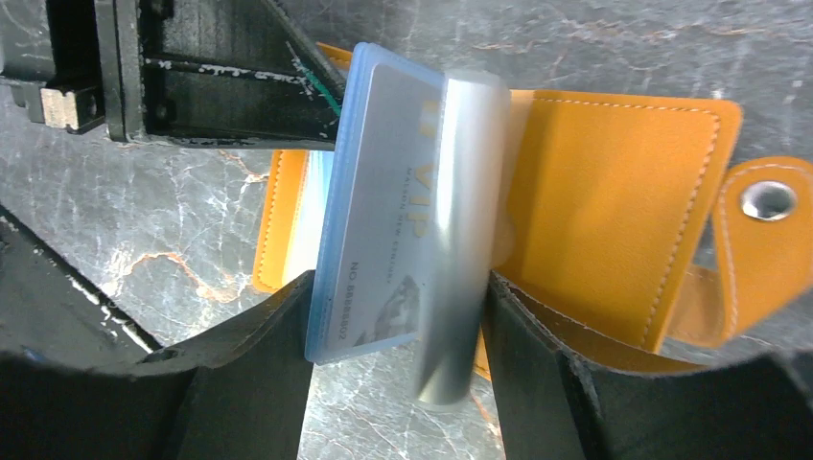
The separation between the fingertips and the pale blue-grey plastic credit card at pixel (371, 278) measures 29 mm.
